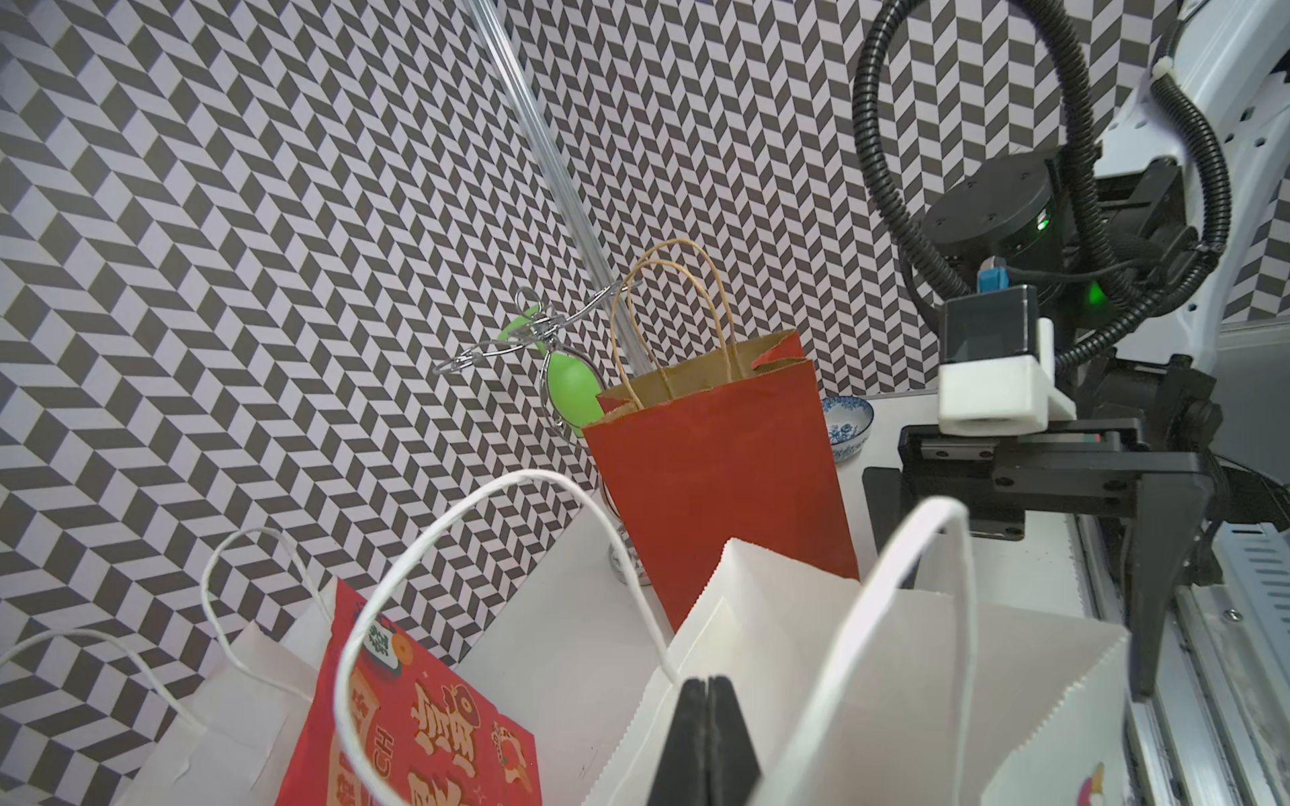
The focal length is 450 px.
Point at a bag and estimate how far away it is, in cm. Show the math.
Position in the image: (709, 434)
Edges: (592, 456), (818, 393)
Span in pixels = √((818 − 592)² + (456 − 393)²) = 235 px
Actual span ≈ 19.7 cm
Distance = focal length × actual span ÷ span in pixels = 450 × 19.7 ÷ 235 = 37.7 cm
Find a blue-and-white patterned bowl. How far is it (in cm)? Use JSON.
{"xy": [848, 412], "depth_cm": 66.5}
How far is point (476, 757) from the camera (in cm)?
35.6
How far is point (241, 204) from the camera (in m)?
0.45
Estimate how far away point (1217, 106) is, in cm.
26.5
